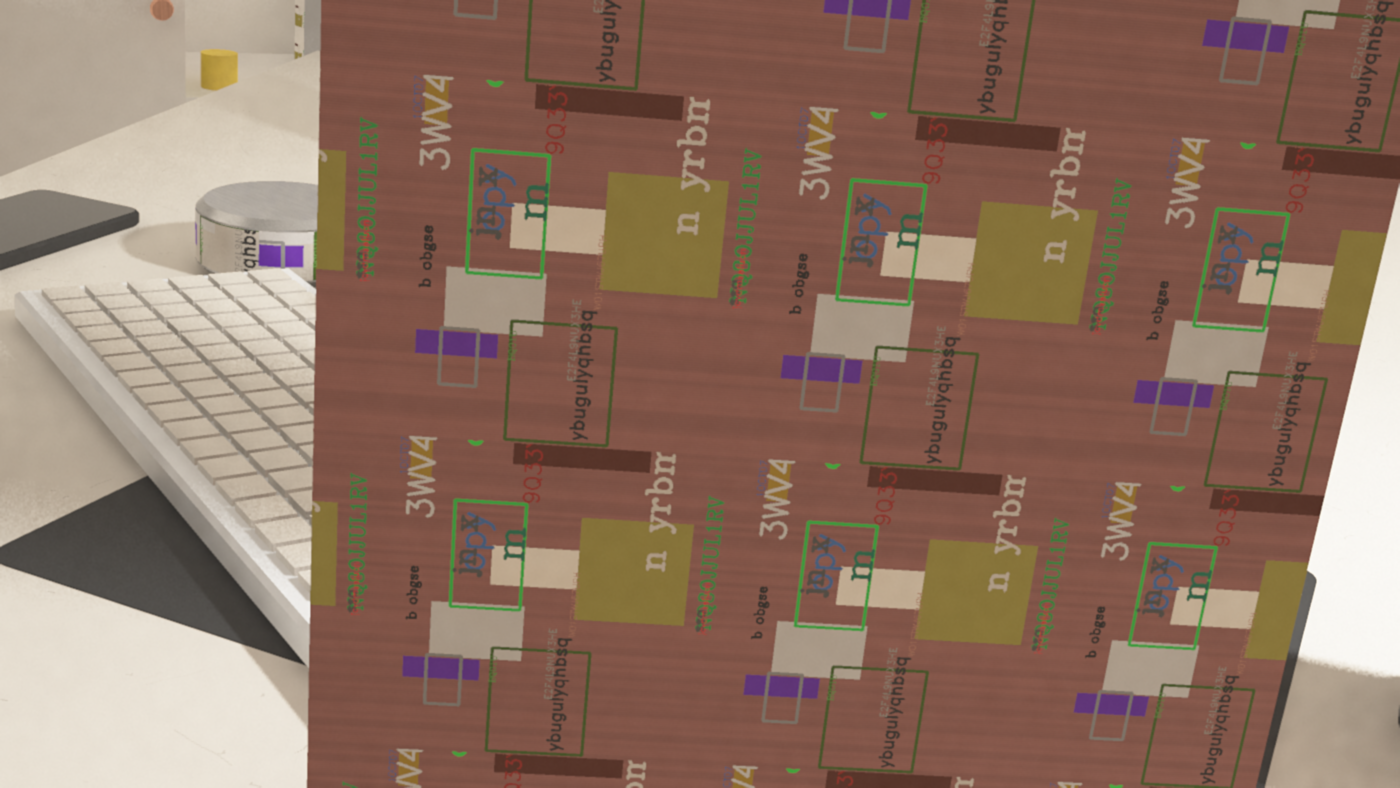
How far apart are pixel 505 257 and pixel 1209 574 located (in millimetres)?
151

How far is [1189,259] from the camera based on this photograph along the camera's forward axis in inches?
12.67

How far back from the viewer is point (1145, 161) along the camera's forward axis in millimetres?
315

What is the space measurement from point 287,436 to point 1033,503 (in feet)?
1.27

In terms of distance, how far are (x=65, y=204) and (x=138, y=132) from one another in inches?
8.42

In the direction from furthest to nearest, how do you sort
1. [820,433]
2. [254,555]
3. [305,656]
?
1. [254,555]
2. [305,656]
3. [820,433]

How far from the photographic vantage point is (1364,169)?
0.32 m

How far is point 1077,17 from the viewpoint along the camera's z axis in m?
0.30

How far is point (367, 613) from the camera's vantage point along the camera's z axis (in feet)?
1.11

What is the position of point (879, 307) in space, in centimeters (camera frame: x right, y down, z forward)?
(3.3, -1.6, 32.2)

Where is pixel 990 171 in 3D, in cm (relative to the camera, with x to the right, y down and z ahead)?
(5.2, -4.0, 31.4)

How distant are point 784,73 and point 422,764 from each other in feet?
0.51

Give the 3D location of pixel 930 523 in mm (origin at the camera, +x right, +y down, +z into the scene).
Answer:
(44, 25, 338)

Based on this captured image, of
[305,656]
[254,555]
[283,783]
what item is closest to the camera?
[283,783]

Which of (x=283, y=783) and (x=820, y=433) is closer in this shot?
(x=820, y=433)

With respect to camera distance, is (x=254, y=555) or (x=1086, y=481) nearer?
(x=1086, y=481)

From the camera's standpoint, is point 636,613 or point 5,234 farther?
point 5,234

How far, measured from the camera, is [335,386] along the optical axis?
1.054 feet

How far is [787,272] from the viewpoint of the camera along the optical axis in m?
0.32

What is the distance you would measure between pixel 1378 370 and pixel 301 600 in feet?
2.00

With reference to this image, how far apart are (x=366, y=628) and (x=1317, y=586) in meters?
0.44

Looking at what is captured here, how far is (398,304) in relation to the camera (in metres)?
0.32

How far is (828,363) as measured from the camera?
1.067ft
